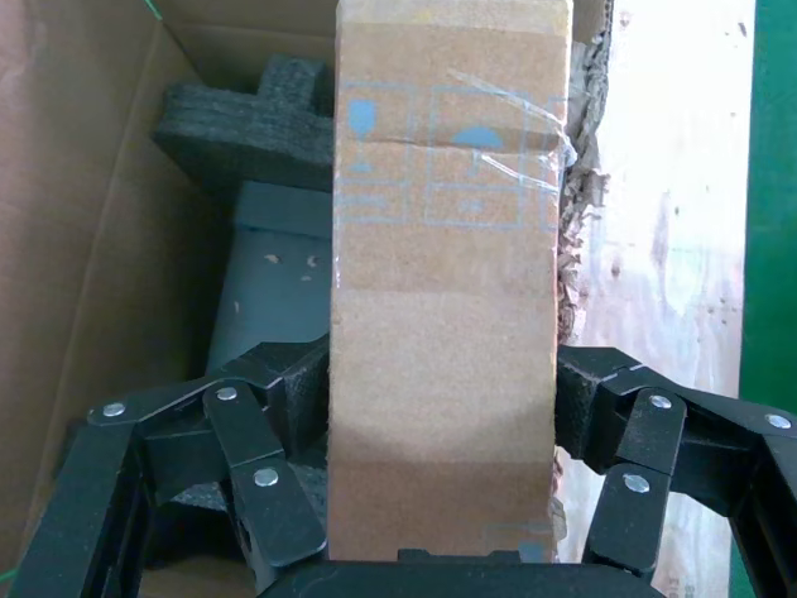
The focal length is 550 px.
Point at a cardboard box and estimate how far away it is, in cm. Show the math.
Position in the image: (454, 108)
Endpoints: (335, 273), (555, 280)
Span in the image = sqrt((555 - 335)^2 + (280 - 273)^2) = 220 px
True span: about 4.8 cm
Depth = focal length * true span / span in the image = 550 * 4.8 / 220 = 12.0 cm
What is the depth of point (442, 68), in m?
0.118
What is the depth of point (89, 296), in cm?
38.1
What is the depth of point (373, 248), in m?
0.119
